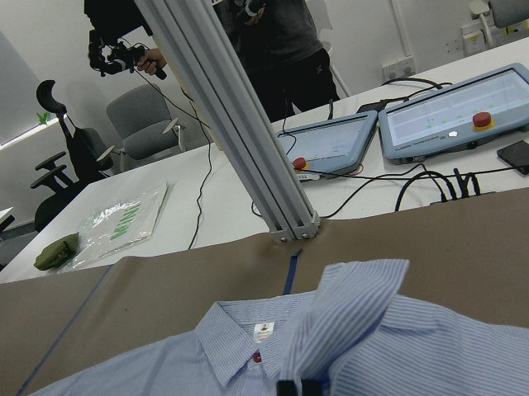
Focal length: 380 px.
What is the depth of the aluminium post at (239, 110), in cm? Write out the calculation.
Physical span ≈ 6.5 cm
Edges: (209, 126), (259, 100)
Apparent span = √((259 - 209)² + (126 - 100)²) = 56 px
Distance = focal length × physical span / apparent span = 380 × 6.5 / 56 = 44.1 cm
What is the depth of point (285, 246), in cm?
53.3
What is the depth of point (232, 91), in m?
0.412
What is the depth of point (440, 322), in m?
0.325
